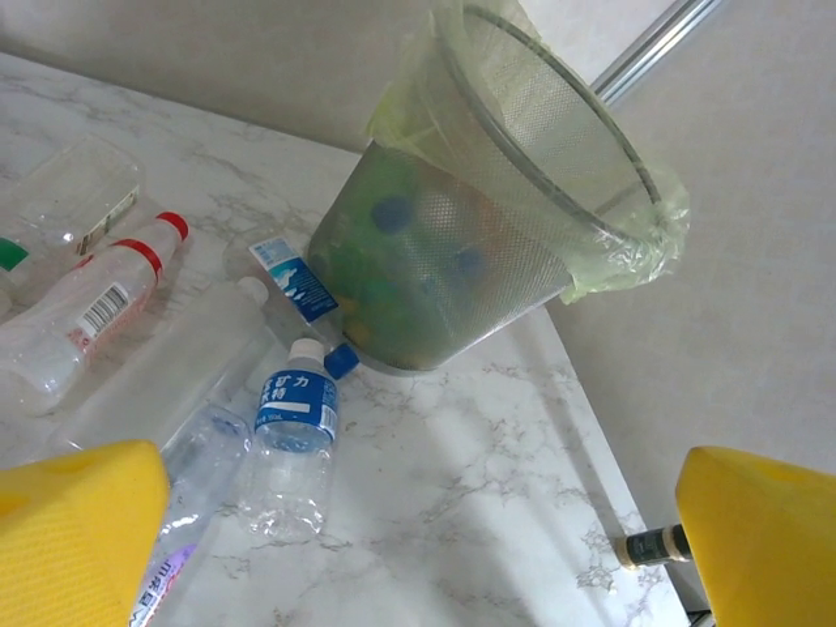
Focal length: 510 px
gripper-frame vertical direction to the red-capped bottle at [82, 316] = down
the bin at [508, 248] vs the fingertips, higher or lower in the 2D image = higher
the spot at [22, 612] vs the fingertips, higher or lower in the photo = lower
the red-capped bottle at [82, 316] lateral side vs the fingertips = left
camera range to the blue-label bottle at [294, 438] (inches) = 15.1
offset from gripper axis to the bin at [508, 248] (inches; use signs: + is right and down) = [+2.5, +3.1]
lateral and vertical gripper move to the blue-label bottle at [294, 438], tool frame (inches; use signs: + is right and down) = [-3.8, +7.9]
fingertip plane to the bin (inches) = 11.7
